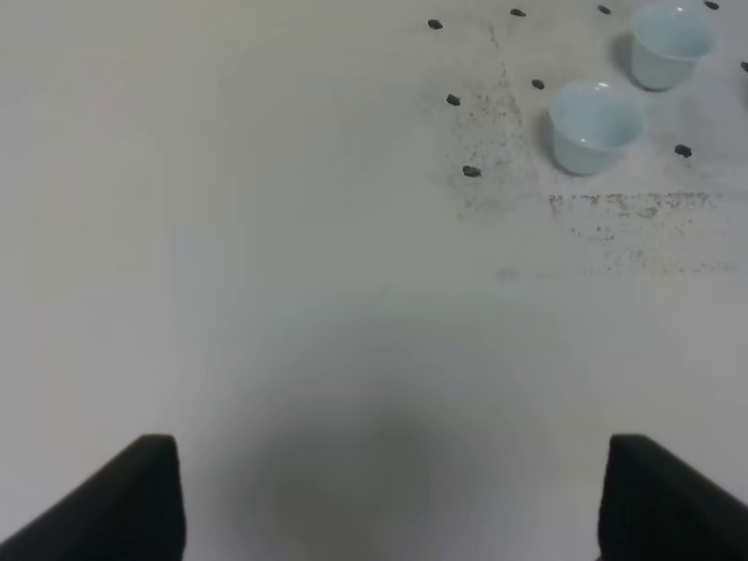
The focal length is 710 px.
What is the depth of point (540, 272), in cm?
39.0
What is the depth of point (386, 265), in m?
0.385
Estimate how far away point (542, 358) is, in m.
0.360
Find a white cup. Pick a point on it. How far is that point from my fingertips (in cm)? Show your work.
Where the fingertips would meet: pixel (399, 457), depth ≈ 12.4 cm
White cup: pixel (672, 41), depth ≈ 46.4 cm
Ahead = object depth − fingertip depth = 46.4 − 12.4 = 34.0 cm
Right of the fingertips ≈ 18.6 cm
Down from the fingertips ≈ -18.8 cm
Distance = √(ahead² + right² + down²) = √(34.0² + 18.6² + (-18.8)²) = 43.1 cm
